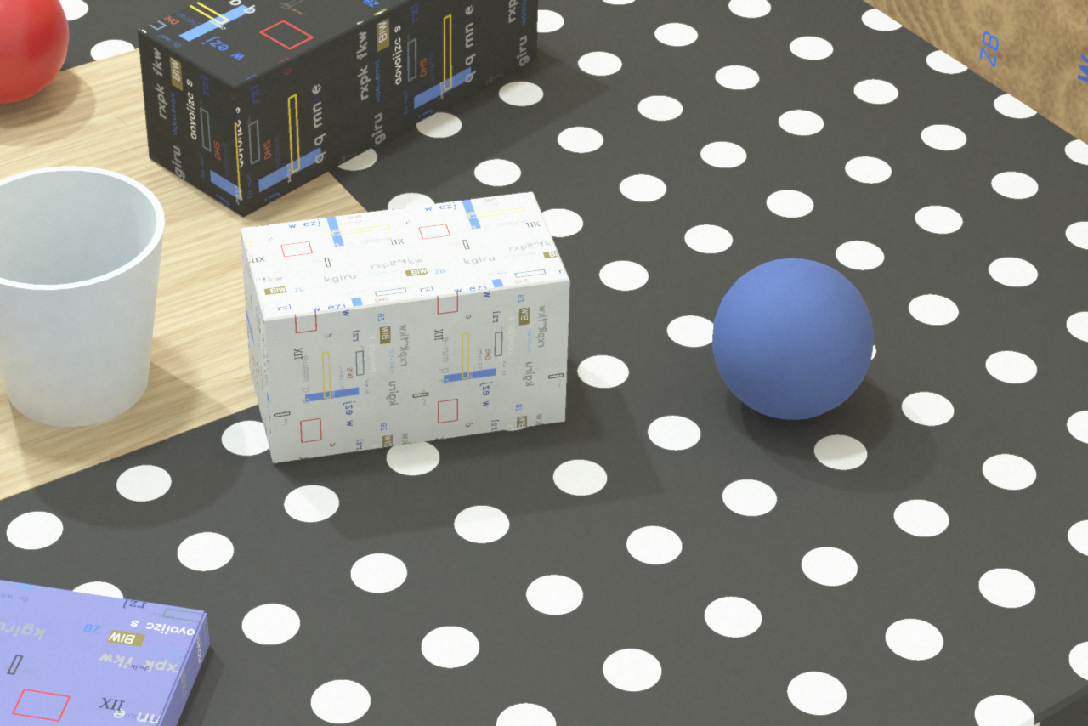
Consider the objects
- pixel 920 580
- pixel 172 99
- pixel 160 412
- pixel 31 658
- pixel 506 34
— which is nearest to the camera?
pixel 31 658

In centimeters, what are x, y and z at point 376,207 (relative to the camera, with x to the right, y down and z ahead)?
(-7.8, -7.2, 117.9)

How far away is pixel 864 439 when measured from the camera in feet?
3.473

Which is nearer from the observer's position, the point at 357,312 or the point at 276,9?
the point at 357,312

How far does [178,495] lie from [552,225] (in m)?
0.241

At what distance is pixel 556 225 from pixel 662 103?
0.381 feet

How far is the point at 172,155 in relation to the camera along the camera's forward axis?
3.896 feet

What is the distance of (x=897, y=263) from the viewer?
3.786ft

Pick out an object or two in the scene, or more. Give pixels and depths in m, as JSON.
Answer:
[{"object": "cup", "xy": [82, 325], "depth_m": 1.011}, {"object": "ball", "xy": [793, 338], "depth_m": 1.023}]

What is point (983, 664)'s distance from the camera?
95.9 centimetres

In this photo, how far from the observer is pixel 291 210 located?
1.175 metres

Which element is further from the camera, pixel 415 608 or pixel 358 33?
pixel 358 33

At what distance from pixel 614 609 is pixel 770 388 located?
12.0cm

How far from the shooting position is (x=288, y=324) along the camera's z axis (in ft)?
3.264

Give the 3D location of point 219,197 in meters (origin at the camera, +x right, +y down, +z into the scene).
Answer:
(-0.149, -0.076, 1.175)

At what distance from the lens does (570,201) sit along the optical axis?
1.186m

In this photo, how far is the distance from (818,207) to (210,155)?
0.282 m

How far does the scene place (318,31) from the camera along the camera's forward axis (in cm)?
116.1
